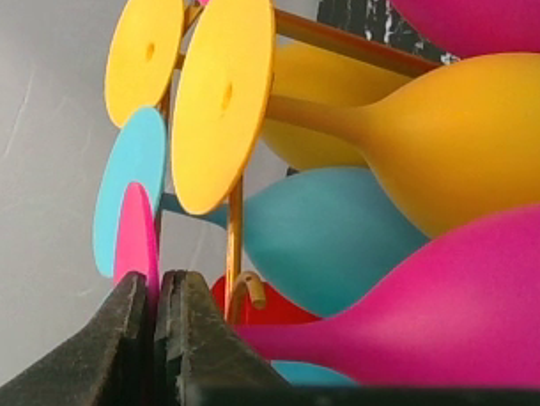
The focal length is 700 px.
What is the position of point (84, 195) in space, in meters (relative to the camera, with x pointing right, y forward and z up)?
(-0.212, 0.777, 0.008)

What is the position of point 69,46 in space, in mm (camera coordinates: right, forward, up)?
(-225, 765, 175)

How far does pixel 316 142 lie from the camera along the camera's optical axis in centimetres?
35.1

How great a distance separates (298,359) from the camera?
0.16 meters

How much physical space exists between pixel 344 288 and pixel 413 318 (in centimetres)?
14.6

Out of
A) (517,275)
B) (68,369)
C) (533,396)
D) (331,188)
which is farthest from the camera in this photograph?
(331,188)

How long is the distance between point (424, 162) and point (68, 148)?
0.61 m

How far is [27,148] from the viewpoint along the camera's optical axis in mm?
745

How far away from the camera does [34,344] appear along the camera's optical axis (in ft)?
2.48

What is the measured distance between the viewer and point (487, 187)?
22.4cm

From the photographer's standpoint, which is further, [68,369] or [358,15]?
[358,15]

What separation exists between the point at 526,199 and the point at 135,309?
15.1 cm

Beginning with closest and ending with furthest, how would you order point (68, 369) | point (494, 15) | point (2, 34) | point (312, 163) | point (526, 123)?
point (68, 369) < point (526, 123) < point (494, 15) < point (312, 163) < point (2, 34)

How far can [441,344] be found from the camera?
0.16 m

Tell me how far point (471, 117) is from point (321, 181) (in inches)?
4.44

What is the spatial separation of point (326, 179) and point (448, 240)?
147 mm

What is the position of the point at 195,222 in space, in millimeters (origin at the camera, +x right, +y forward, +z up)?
(-91, 840, -24)

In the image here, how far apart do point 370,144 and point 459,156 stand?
1.09 inches

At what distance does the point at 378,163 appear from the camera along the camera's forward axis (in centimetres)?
23.6

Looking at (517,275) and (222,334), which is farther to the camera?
(517,275)

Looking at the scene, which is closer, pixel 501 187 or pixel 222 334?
pixel 222 334

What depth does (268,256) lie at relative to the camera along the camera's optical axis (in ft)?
1.04

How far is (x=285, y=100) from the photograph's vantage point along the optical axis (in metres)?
0.22
